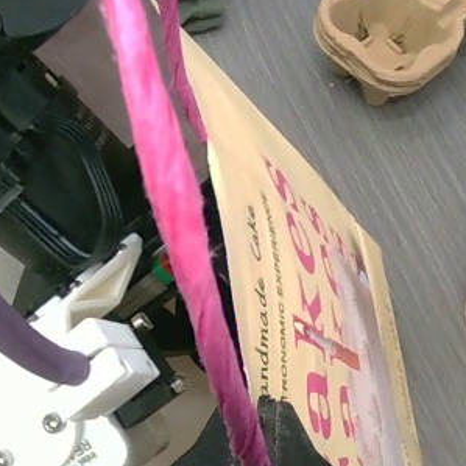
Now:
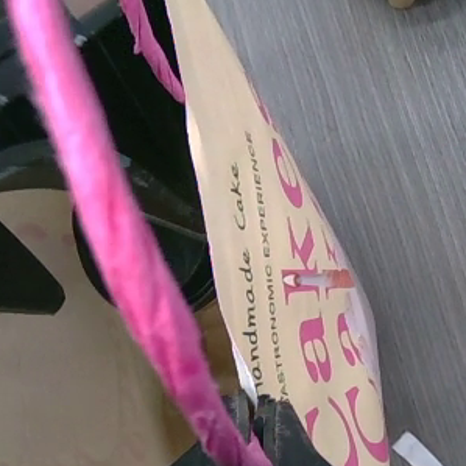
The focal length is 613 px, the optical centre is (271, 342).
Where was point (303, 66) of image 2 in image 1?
[302, 148]
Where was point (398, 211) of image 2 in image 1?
[401, 265]
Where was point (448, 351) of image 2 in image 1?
[462, 377]
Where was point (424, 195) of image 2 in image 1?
[420, 252]
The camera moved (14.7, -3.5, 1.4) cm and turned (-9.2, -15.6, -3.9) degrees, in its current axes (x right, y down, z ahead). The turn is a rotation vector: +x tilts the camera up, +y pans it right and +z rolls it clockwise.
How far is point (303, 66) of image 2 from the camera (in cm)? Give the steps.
Same point in image 1: (302, 148)
Lens distortion: small
Without the rotation = (302, 148) rotated by (9.2, 15.6, 3.9) degrees = (504, 26)
Disparity in x = 504 - 303 = 201 px
Pixels from centre = 504 - 271 = 233 px
Depth = (focal length * move right - pixels from centre * move ahead) / disparity = (613 * 14.7 - 233 * 1.4) / 201 = (9011.1 - 326.2) / 201 = 8684.9 / 201 = 43.2 cm
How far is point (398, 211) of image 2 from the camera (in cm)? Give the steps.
Same point in image 1: (401, 265)
Lens distortion: small
Without the rotation = (401, 265) rotated by (9.2, 15.6, 3.9) degrees = (609, 164)
Disparity in x = 609 - 398 = 211 px
Pixels from centre = 609 - 271 = 338 px
Depth = (focal length * move right - pixels from centre * move ahead) / disparity = (613 * 14.7 - 338 * 1.4) / 211 = (9011.1 - 473.2) / 211 = 8537.9 / 211 = 40.5 cm
